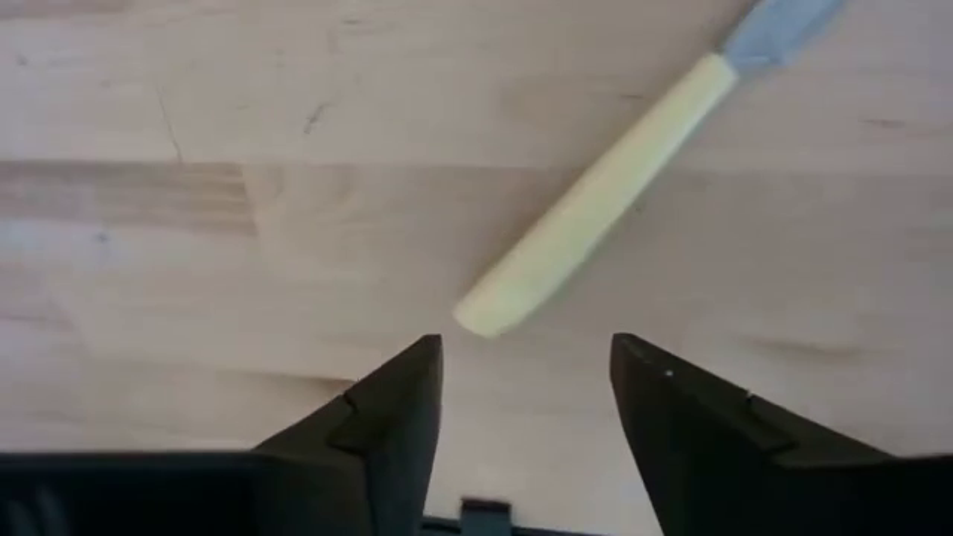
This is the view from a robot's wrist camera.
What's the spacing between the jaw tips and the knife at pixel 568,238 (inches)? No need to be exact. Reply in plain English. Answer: Around 2in, I'd say.
